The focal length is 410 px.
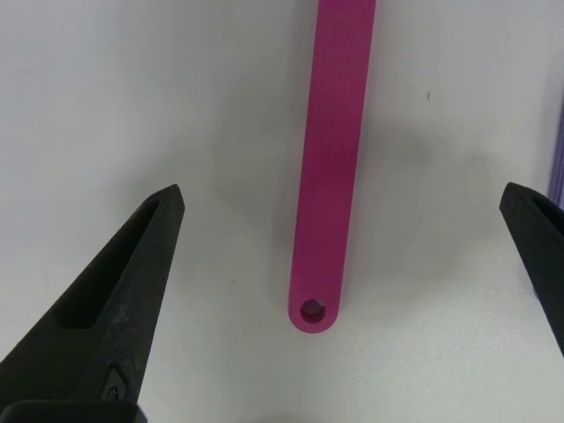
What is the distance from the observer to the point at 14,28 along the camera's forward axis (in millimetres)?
140

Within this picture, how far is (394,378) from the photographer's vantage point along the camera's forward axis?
15.4 centimetres

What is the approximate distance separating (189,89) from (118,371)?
0.308 feet

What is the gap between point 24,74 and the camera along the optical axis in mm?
142

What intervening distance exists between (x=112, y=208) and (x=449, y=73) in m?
0.126

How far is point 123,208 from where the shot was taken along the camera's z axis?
0.148 m

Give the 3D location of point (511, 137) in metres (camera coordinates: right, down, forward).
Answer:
(0.081, -0.026, 0.138)

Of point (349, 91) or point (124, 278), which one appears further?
point (349, 91)

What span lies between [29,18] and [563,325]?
0.586ft

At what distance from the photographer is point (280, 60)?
0.138 meters

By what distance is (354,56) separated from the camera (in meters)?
0.127

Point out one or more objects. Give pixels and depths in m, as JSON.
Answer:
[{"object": "pink bar", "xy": [327, 161], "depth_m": 0.132}]

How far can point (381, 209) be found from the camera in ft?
0.473

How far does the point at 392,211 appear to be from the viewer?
0.144 m

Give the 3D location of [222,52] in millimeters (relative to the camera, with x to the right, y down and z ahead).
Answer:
(-19, -53, 138)

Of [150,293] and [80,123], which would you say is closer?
[150,293]
